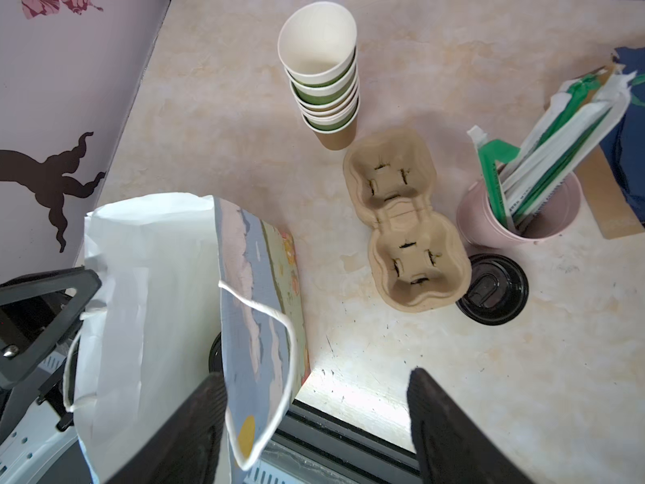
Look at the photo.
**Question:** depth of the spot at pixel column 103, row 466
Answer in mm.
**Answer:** 216 mm

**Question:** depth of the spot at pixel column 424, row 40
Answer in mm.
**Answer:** 471 mm

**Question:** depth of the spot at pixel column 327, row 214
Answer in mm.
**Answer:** 464 mm

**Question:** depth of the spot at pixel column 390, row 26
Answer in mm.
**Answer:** 487 mm

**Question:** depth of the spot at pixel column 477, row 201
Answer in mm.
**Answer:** 342 mm

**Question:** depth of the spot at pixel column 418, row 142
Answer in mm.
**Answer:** 336 mm

